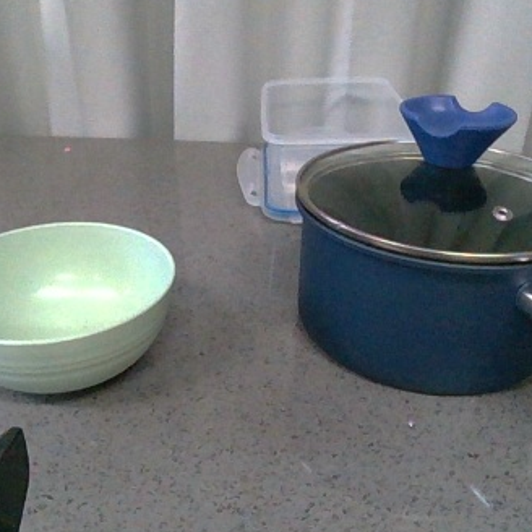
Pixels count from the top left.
Along the gripper's pointing direction, how far is the fingertip plane from the dark navy pot at pixel (448,281)? Answer: 19.5 centimetres
I need to center on the dark navy pot at pixel (448,281). Shift left or right? Answer: right
